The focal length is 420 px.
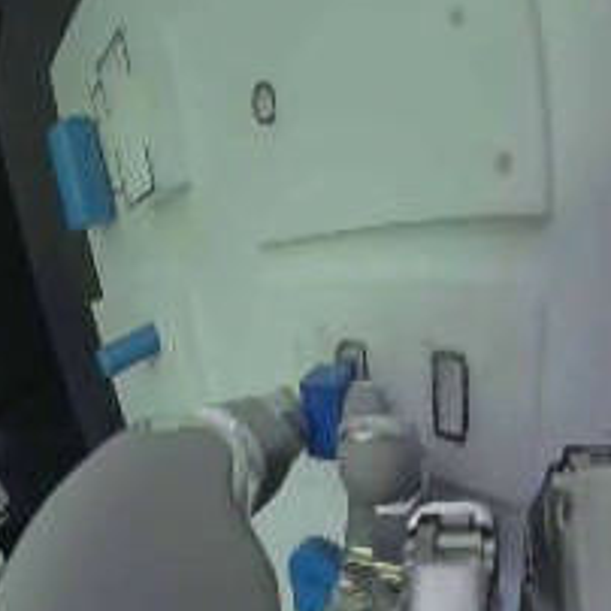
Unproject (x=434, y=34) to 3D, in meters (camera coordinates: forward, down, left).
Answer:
(0.101, -0.058, -0.033)

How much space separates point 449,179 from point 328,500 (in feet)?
0.420

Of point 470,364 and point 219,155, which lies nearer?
point 470,364

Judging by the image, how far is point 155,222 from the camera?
224 millimetres

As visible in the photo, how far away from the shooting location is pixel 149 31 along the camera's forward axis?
0.174 metres

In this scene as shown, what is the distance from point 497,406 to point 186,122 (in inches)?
6.20

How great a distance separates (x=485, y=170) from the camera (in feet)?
0.327

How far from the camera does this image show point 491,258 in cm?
10.7

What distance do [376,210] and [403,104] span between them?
0.026 m

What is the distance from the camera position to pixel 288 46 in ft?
0.432

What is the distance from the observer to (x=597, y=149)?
0.085m

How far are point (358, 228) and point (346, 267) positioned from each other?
0.015 m

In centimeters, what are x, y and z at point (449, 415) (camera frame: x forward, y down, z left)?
(11.9, 2.5, -4.4)

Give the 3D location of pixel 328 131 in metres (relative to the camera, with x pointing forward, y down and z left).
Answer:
(0.129, -0.044, -0.007)

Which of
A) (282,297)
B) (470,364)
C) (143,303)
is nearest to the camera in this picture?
(470,364)

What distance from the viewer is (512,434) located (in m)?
0.107

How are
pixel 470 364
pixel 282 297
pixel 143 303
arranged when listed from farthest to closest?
pixel 143 303 → pixel 282 297 → pixel 470 364

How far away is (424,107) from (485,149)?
1.8 cm

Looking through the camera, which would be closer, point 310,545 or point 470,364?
point 470,364

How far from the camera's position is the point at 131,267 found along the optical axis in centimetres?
25.9

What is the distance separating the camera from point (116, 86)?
189 mm

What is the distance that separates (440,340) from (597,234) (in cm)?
5.0

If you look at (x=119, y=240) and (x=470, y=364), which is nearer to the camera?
(x=470, y=364)
